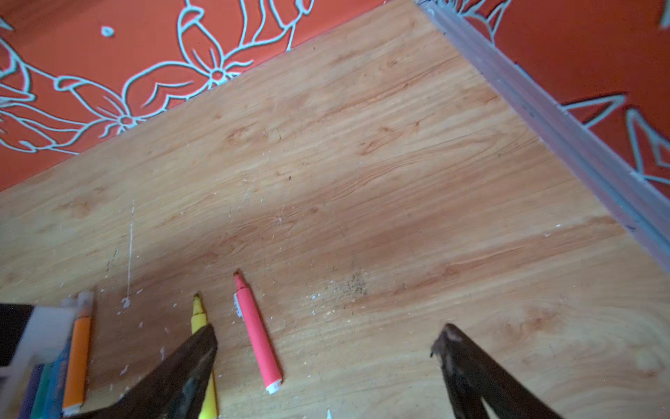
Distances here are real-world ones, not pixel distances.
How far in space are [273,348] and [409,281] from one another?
5.96 inches

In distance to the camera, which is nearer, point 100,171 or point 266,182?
point 266,182

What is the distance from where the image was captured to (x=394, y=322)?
219 millimetres

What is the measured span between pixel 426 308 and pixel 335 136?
0.231 metres

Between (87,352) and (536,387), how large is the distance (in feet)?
1.568

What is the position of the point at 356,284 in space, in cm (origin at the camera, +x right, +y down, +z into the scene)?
(3.1, 7.9, 24.3)

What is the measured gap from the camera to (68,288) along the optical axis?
1.171 ft

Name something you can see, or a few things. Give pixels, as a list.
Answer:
- aluminium side rail (580, 145)

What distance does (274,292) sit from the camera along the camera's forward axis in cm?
26.5

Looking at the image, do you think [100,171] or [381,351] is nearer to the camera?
[381,351]

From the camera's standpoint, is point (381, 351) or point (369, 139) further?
point (369, 139)

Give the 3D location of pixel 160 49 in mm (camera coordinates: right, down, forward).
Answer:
(-312, -269, 438)

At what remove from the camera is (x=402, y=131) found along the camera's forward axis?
30.8 cm

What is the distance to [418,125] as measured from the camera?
11.96 inches

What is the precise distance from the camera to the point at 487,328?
199mm

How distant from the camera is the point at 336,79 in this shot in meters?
0.386

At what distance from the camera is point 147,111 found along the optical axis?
0.521 m

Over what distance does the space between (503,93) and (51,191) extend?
0.829 metres
